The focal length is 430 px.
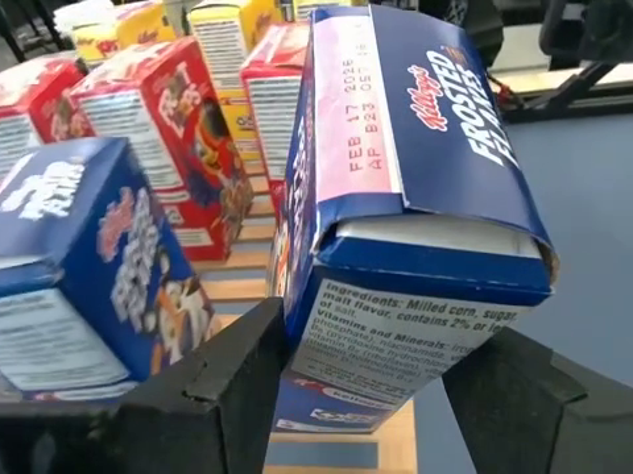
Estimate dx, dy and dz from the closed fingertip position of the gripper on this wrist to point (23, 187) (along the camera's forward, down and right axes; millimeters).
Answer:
(21, -35, -101)

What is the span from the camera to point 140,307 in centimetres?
14.5

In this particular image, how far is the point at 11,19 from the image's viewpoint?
3.920 metres

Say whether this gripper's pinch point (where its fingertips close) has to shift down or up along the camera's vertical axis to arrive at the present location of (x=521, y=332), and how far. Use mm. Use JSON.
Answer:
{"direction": "down", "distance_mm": 69}

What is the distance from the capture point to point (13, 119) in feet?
0.688

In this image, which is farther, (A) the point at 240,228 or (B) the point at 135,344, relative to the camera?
(A) the point at 240,228

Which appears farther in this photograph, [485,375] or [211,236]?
[211,236]

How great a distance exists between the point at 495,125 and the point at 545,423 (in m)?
0.048

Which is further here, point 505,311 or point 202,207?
point 202,207

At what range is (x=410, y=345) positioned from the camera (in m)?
0.077

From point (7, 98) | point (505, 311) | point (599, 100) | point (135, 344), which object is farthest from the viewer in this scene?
point (599, 100)

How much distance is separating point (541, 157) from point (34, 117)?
59.1 cm

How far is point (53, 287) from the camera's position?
10.7cm

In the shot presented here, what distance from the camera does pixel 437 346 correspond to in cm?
7.7

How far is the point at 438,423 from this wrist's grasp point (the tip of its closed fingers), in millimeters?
279

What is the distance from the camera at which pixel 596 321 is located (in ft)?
1.270

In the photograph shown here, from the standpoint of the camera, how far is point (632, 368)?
349 millimetres

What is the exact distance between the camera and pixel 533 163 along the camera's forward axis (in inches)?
22.83

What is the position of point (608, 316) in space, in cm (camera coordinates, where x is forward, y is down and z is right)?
(38.9, 7.4, 27.2)

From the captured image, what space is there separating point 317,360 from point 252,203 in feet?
0.815

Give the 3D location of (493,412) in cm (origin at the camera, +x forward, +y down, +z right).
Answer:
(7.4, 3.1, 3.1)

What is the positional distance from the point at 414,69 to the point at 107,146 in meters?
0.118

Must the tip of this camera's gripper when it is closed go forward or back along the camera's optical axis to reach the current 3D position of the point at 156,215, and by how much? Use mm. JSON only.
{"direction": "forward", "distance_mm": 62}

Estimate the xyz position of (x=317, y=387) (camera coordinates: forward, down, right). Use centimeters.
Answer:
(10.1, 3.6, 0.0)

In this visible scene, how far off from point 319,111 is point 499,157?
0.030m

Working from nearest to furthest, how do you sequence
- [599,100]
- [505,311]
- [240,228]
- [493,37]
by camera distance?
[505,311] < [240,228] < [493,37] < [599,100]

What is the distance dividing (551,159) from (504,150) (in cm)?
59.5
